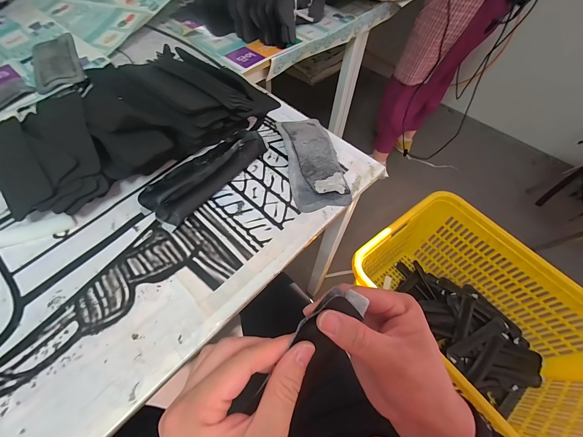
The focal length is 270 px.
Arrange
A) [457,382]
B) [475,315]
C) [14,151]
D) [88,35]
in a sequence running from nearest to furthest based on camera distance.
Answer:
[14,151]
[457,382]
[88,35]
[475,315]

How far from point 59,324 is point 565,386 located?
1426 mm

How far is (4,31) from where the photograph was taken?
752mm

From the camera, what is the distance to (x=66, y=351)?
12.40 inches

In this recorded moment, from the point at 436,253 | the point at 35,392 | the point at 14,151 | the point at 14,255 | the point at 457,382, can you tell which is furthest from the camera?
the point at 436,253

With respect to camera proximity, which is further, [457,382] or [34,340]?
[457,382]

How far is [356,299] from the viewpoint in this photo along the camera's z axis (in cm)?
20.5

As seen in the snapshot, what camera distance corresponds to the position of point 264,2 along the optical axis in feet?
2.220

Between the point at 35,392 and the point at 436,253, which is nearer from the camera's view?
the point at 35,392

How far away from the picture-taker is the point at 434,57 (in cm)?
108.0

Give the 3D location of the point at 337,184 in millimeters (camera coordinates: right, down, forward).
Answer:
(79, -57, 454)

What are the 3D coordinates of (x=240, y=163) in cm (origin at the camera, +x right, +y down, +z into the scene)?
(-9.2, -9.9, 47.4)

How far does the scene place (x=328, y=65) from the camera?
2190mm

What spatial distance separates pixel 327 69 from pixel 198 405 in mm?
2475

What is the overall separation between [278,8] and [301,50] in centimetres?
12.9

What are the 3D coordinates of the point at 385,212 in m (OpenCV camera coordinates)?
(0.527, -0.034, 1.491)

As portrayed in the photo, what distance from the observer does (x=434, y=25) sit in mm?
1002

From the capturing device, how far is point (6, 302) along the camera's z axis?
0.346 meters

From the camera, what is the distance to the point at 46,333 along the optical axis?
326 mm

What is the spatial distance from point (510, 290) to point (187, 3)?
1.541 metres

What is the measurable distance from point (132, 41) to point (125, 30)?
1.18 inches

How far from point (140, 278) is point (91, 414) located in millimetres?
152

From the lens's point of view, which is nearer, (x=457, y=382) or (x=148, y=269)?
(x=148, y=269)
